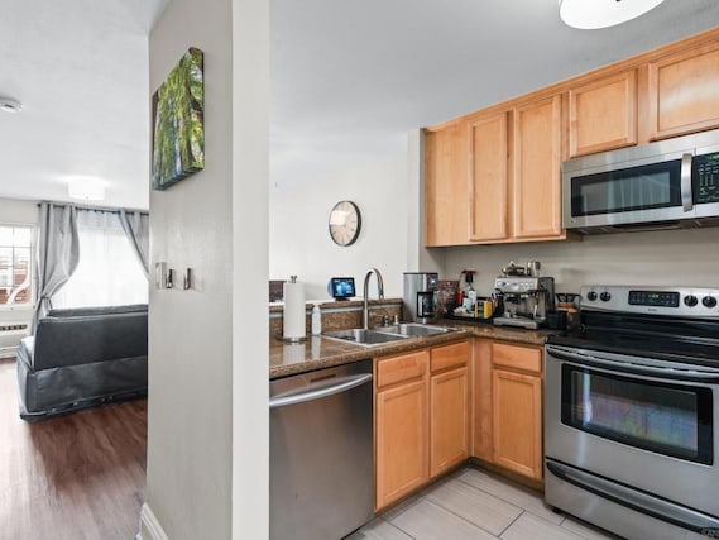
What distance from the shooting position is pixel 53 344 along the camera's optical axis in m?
3.30

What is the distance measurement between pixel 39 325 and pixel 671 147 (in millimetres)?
4609

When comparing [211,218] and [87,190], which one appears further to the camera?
[87,190]

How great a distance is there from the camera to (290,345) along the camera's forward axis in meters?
1.90

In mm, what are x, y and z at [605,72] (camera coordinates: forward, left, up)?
(2118, -1400, 1119)

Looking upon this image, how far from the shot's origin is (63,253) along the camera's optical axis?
6099mm

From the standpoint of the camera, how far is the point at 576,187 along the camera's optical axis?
2.22 m

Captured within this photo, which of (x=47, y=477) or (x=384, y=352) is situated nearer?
(x=384, y=352)

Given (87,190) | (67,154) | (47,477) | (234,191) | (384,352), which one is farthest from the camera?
(87,190)

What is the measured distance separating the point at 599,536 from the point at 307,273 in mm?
3766

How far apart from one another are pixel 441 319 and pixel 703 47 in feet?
6.89

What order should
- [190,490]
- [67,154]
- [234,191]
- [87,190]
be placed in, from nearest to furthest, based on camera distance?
1. [234,191]
2. [190,490]
3. [67,154]
4. [87,190]

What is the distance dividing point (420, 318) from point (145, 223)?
6188 mm

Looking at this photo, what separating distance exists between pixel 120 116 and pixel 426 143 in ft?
7.49

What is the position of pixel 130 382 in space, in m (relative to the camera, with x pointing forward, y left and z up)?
(3.77, 2.25, -1.11)

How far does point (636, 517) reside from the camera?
5.41 ft

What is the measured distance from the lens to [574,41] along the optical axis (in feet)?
6.10

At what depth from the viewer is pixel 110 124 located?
289cm

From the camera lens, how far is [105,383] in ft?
11.9

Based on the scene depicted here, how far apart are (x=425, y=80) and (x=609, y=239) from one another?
4.97 feet

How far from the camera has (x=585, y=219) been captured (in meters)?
2.17

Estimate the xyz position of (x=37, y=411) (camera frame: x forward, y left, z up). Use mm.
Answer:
(3256, 2727, -1199)
